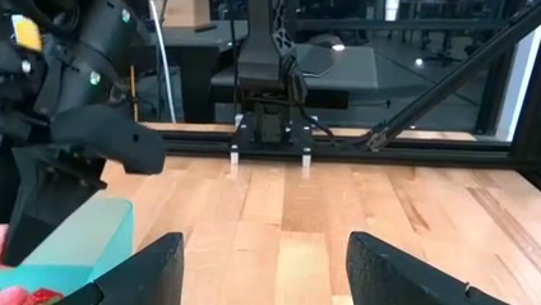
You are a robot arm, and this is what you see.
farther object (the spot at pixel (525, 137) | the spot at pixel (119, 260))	the spot at pixel (525, 137)
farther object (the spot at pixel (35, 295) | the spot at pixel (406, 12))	the spot at pixel (406, 12)
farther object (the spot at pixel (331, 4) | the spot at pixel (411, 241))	the spot at pixel (331, 4)
